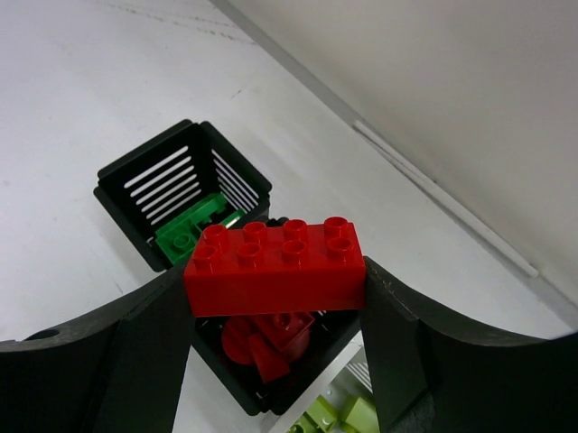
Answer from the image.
In this photo, would you say the green lego at pixel 358,415 is down or up from the long red lego at pixel 257,268?
Answer: Down.
Across the image, toward the green lego at pixel 358,415, which way does the long red lego at pixel 257,268 need to go? Left or right?
Answer: Right.
Imagine the robot picked up the long red lego at pixel 257,268 and placed it at the green lego at pixel 358,415. Would it have moved the object closer to the camera or farther from the camera?
Answer: Farther.
